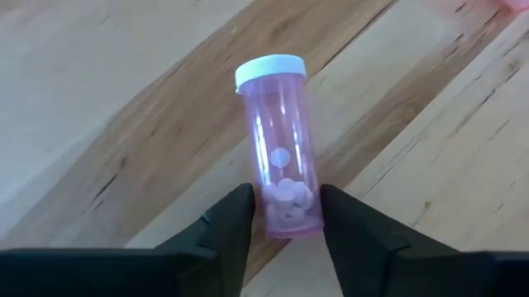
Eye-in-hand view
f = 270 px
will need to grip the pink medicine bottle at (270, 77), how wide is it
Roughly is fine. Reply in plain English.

The estimated width of the pink medicine bottle at (270, 77) is 2 cm.

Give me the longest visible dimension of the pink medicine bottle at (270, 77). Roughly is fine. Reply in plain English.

The estimate for the length of the pink medicine bottle at (270, 77) is 6 cm.

